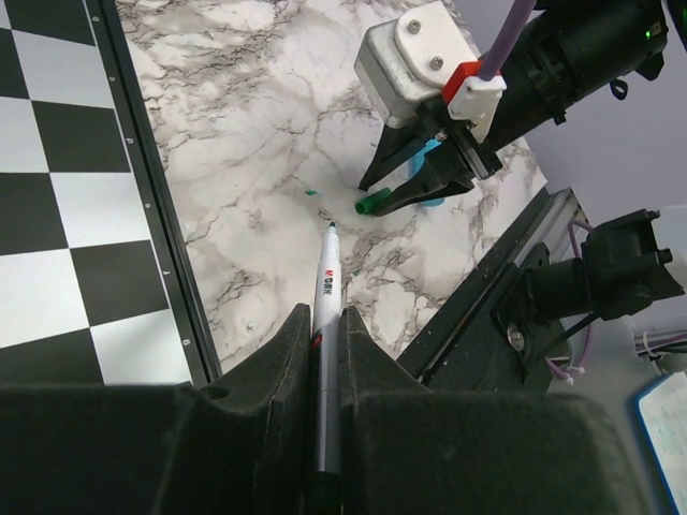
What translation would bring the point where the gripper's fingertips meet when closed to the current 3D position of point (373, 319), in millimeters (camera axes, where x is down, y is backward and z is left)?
(24, -170, -27)

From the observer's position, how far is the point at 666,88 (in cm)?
57.7

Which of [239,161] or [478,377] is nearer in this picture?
[239,161]

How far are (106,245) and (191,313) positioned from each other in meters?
0.049

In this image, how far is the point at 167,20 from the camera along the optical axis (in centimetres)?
27.6

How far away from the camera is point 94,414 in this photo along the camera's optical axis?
33 mm

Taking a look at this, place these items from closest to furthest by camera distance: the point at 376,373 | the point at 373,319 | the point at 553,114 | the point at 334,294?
1. the point at 376,373
2. the point at 334,294
3. the point at 553,114
4. the point at 373,319

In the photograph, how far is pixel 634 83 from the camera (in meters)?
0.594

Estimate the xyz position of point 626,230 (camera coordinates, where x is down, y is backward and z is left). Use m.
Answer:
(-0.032, -0.405, -0.273)

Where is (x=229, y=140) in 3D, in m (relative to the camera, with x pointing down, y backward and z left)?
(-0.082, -0.280, 0.078)

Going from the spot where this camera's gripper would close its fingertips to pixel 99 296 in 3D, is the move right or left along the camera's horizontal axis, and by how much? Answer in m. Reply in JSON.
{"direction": "left", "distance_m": 0.101}

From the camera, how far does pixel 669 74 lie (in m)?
0.568

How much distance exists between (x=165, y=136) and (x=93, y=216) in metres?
0.081

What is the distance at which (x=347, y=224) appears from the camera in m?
0.332

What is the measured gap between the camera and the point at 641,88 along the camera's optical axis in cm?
59.2

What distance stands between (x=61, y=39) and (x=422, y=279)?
296 mm

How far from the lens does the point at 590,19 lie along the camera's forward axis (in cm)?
22.6

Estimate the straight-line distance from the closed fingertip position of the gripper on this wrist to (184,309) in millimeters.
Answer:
92

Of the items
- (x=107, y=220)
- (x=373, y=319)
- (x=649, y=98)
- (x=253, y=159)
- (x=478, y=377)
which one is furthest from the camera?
(x=649, y=98)

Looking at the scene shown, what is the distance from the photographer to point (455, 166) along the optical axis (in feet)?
0.796

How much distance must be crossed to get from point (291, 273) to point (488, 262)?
27.2cm

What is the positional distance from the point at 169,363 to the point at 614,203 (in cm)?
72.7

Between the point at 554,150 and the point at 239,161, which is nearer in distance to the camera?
the point at 239,161

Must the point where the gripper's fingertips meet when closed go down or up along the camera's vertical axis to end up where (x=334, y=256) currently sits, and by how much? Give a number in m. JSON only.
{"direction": "up", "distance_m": 0.021}

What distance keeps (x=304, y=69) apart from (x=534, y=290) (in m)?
0.339

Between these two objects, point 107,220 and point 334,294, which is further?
point 107,220

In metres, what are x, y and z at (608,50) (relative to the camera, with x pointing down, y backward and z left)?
(-0.117, -0.229, -0.144)
